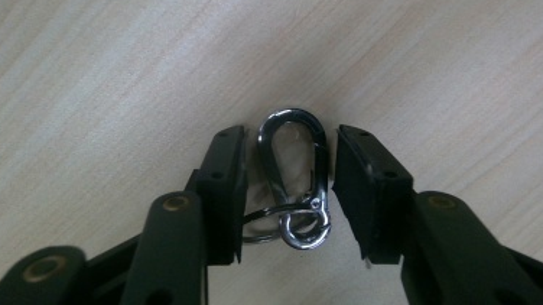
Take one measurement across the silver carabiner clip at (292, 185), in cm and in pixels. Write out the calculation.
Physical size ≈ 4.1 cm
Edges: (285, 240), (302, 111)
Size in the image = √((302 - 285)² + (240 - 111)²) = 130 px
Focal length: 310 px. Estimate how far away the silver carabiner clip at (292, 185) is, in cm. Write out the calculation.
Depth = focal length · physical size / size in the image = 310 · 4.1 / 130 = 9.8 cm
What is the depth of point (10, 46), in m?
0.096
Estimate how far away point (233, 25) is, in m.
0.099
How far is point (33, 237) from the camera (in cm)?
11.0
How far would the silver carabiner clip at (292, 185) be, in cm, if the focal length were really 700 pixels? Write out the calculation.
Depth = focal length · physical size / size in the image = 700 · 4.1 / 130 = 22.1 cm
